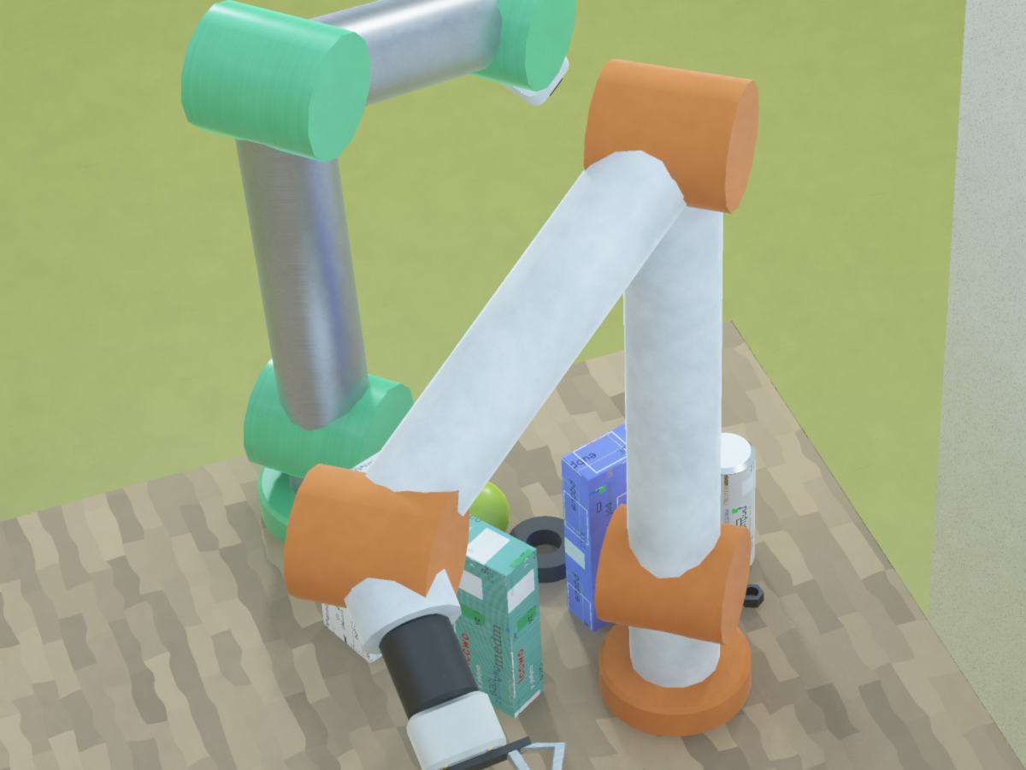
How far does the box at 501,618 sit from the nut at 755,600?
Options: 0.14 m | 1.10 m | 0.55 m | 0.27 m
Answer:
0.27 m
Checking: how far is the spot at 623,604 from my camera right now?
Options: 2.74 m | 1.39 m
Answer:
2.74 m
What depth would a depth sensor at the camera report for the spot at 418,23?
Options: 1.52 m | 2.79 m
Answer:
2.79 m
how far apart the spot at 418,23 and the spot at 751,520
Options: 0.53 m | 0.26 m
Answer:
0.53 m
Let me check the distance from the spot at 589,488 to the spot at 521,711.
Options: 0.11 m | 0.21 m
Answer:
0.21 m
What is the depth value of the nut at 755,600?
Options: 1.73 m | 1.02 m | 2.91 m
Answer:
2.91 m
Depth reading at the box at 501,618?
Options: 1.32 m | 0.30 m | 2.76 m | 0.63 m
Answer:
2.76 m
